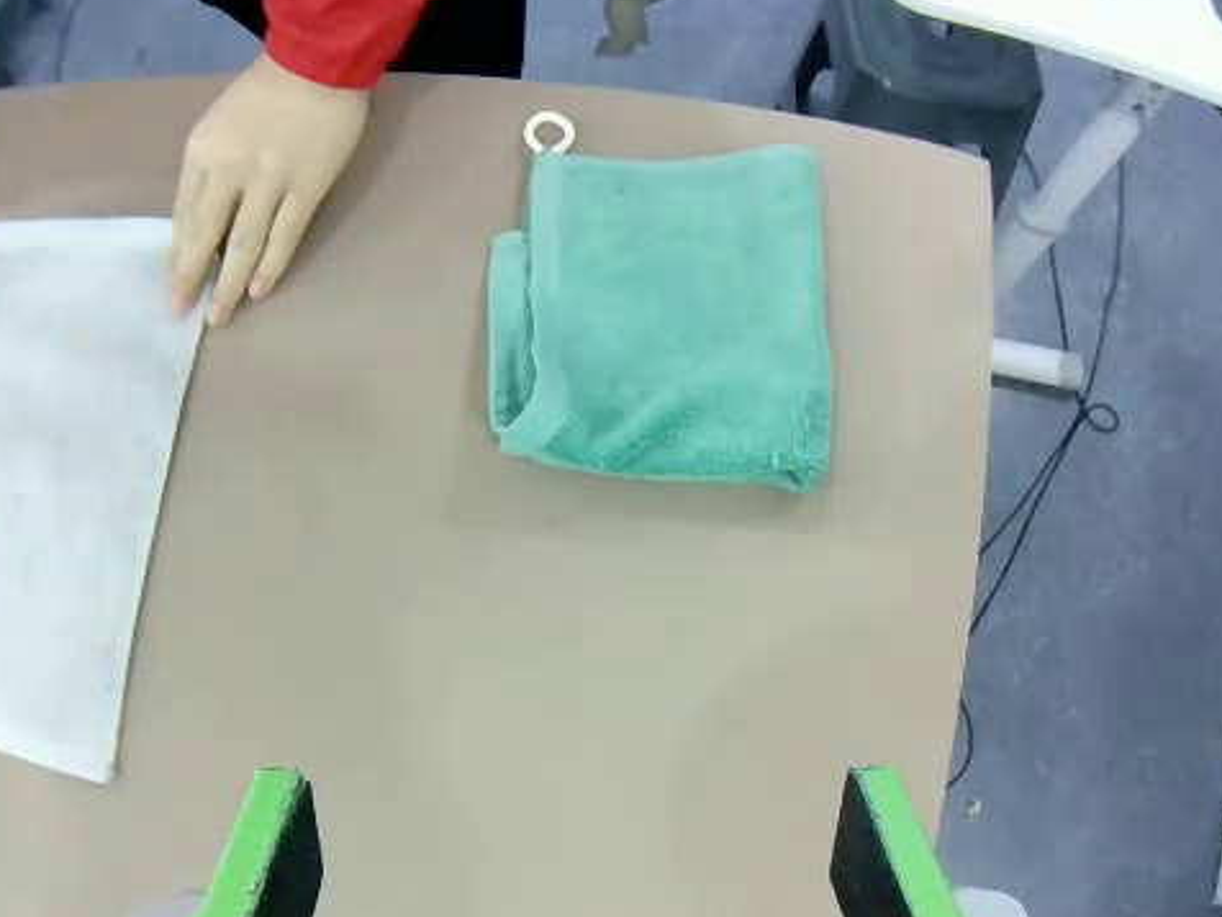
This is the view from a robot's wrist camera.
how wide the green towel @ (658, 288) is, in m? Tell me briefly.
The estimated width of the green towel @ (658, 288) is 0.176 m.

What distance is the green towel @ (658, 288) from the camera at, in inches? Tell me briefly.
The distance from the camera to the green towel @ (658, 288) is 18.6 in.

